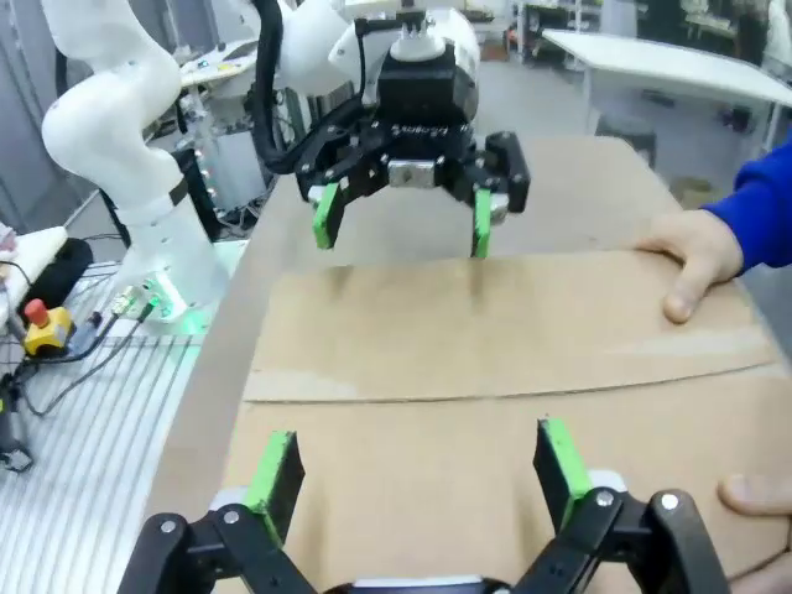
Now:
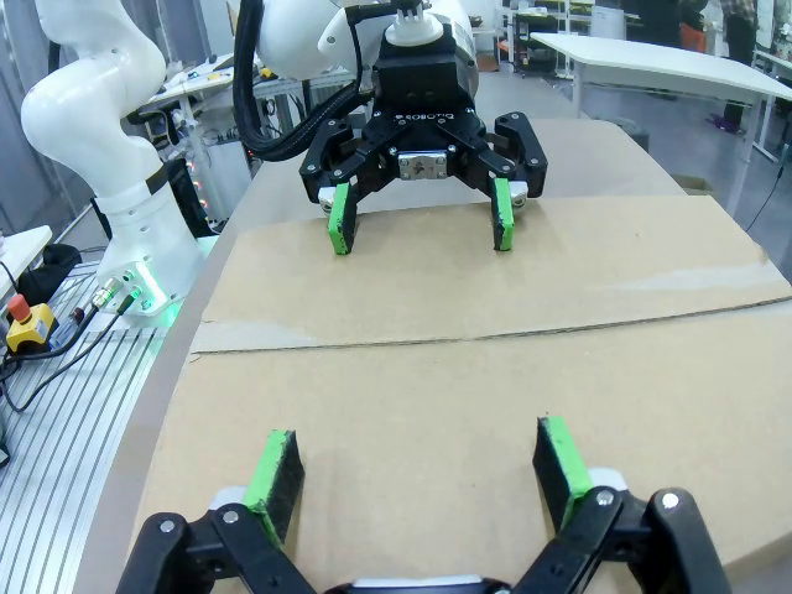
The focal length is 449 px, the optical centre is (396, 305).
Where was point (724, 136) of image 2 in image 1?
[731, 135]
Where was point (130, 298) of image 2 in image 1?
[150, 306]
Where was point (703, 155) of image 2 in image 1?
[709, 153]
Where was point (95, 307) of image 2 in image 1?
[116, 315]
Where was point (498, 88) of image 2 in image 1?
[504, 80]
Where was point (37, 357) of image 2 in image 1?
[56, 360]
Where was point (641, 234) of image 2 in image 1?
[647, 292]
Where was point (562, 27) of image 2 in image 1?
[572, 18]
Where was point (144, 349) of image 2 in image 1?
[164, 356]
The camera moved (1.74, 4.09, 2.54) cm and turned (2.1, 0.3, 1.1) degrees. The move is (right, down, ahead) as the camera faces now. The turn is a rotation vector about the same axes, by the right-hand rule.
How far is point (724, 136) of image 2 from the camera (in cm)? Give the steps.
Same point in image 1: (731, 135)
Lens distortion: too large to triangulate
Estimated depth ≈ 282.1 cm
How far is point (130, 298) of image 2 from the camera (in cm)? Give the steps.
Same point in image 1: (150, 306)
Lens distortion: too large to triangulate
Estimated depth ≈ 58.3 cm
